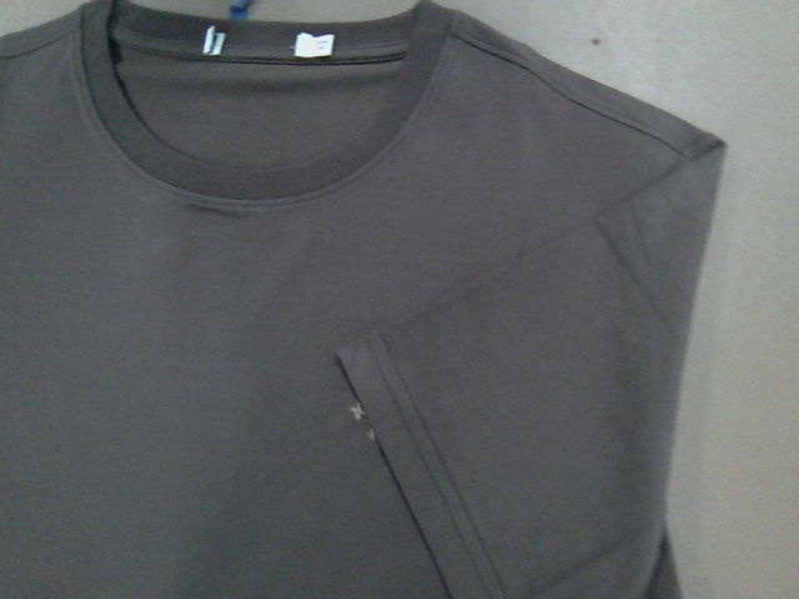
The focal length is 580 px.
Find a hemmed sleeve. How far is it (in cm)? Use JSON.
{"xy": [517, 399], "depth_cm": 26.2}
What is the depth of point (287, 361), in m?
0.275
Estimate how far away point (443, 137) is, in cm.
28.6
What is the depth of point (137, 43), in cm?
30.9
